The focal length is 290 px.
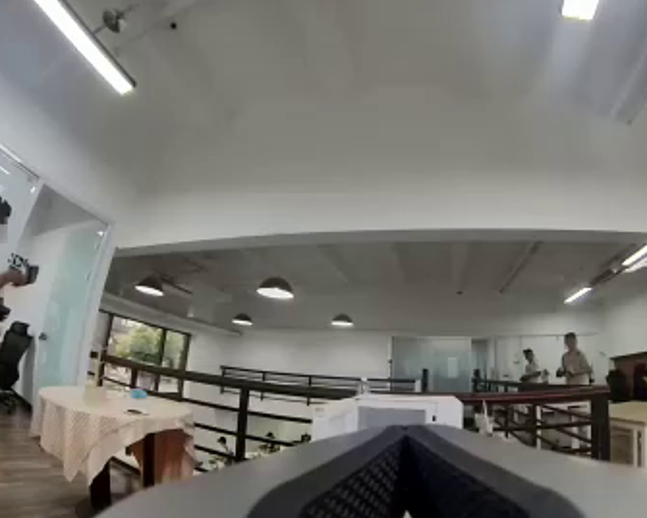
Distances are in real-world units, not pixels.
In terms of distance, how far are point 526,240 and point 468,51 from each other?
160.8cm

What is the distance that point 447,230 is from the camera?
1.99 meters

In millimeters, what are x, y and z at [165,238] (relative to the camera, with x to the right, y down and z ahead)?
(-1655, -225, 2993)

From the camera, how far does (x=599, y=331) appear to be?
4399 mm

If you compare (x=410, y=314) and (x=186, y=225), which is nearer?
(x=186, y=225)

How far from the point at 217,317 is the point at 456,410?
613.6 centimetres

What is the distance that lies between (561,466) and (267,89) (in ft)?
10.34

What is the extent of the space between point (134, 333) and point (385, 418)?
6.23 meters

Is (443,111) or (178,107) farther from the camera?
(178,107)

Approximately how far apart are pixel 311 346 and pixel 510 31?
5994mm

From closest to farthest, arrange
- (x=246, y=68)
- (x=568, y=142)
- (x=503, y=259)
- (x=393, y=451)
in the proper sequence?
1. (x=393, y=451)
2. (x=568, y=142)
3. (x=246, y=68)
4. (x=503, y=259)

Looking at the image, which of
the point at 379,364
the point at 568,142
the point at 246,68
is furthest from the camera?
the point at 379,364

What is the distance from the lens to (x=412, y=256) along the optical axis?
188.52 inches

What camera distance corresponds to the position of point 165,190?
3.23m

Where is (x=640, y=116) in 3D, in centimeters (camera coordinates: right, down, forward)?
(284.0, -147.3, 159.0)

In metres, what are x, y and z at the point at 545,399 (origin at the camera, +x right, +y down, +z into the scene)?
(1.301, 0.845, 1.291)

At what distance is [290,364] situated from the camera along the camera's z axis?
608.2 cm

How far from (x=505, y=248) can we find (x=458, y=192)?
274.7 cm

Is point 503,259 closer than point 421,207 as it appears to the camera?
No

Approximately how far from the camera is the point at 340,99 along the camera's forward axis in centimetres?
270.6

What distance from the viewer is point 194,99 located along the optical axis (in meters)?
2.80

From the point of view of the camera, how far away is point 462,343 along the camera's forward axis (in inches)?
218.22

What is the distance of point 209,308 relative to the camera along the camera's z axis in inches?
245.76
